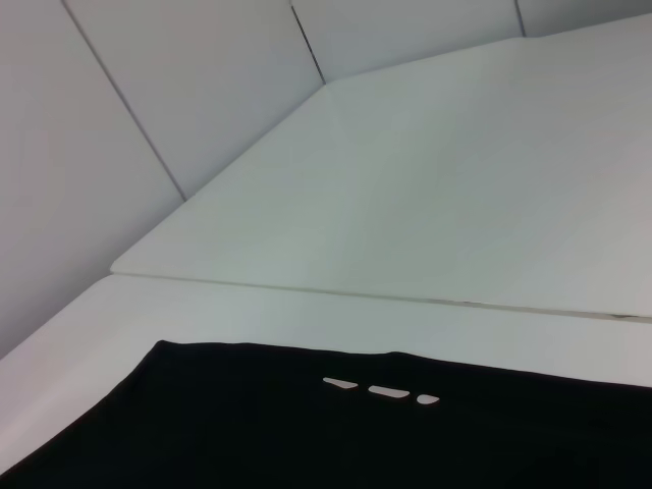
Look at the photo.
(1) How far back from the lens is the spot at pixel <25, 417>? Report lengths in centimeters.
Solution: 64.0 cm
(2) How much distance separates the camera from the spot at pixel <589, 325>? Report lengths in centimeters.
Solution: 41.4 cm
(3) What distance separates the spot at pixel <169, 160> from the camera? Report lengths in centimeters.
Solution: 101.0 cm
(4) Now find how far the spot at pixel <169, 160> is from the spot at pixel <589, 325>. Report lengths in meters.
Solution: 0.763 m
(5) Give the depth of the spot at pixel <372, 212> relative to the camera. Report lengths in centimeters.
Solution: 68.9 cm
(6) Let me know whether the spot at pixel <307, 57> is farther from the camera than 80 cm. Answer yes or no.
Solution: yes
